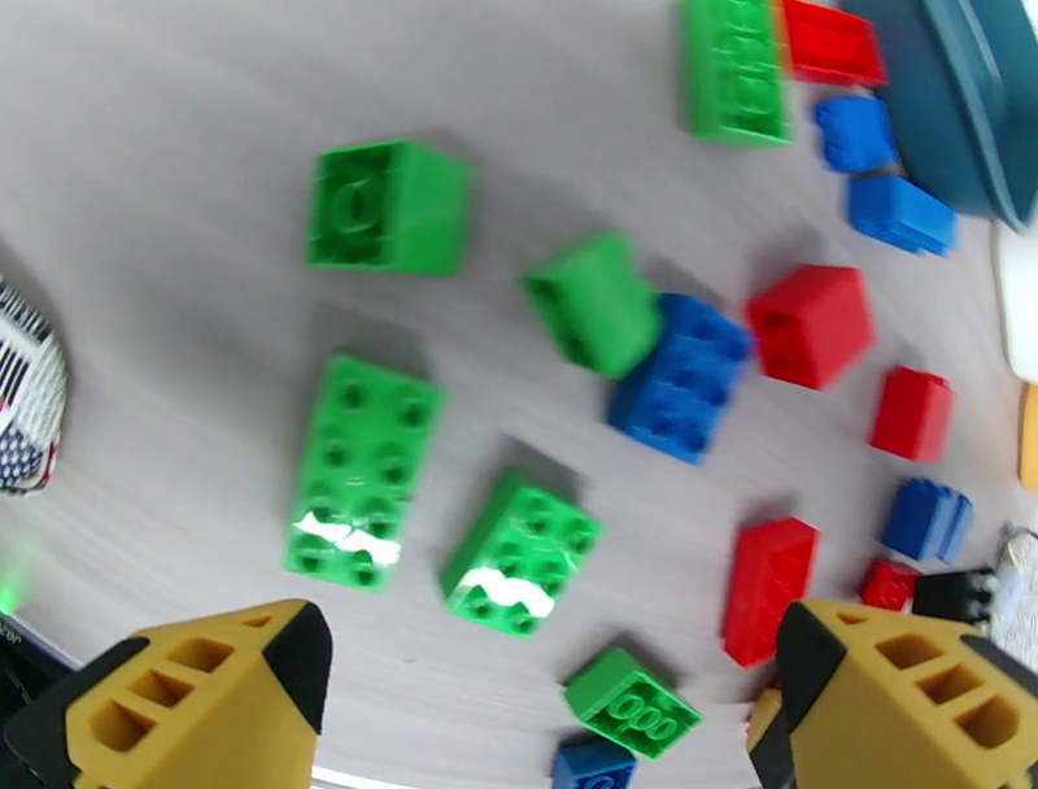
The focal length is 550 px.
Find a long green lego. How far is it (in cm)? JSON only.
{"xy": [362, 475], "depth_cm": 13.9}
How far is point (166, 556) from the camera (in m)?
0.138
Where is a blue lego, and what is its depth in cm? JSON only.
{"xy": [677, 376], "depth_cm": 16.9}
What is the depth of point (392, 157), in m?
0.122
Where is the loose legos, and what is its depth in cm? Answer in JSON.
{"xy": [592, 300], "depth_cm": 14.2}
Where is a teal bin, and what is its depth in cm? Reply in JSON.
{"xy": [947, 103], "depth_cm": 15.2}
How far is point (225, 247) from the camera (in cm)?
13.2
